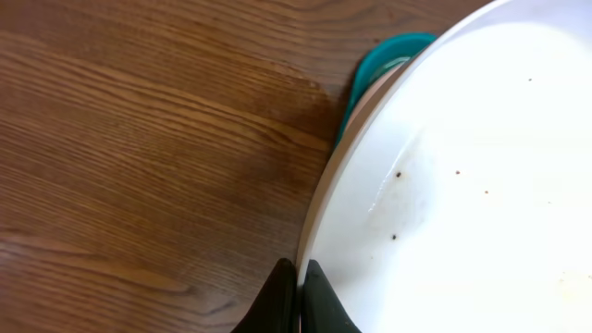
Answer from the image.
What depth would a depth sensor at the camera report for point (284, 189), in millimeters? Number only. -> 260
What depth would a depth sensor at the camera report for the white plate at (481, 166), in millimeters? Number only. -> 123
What depth would a depth sensor at the camera report for point (254, 89), in millimeters? Number only. -> 258
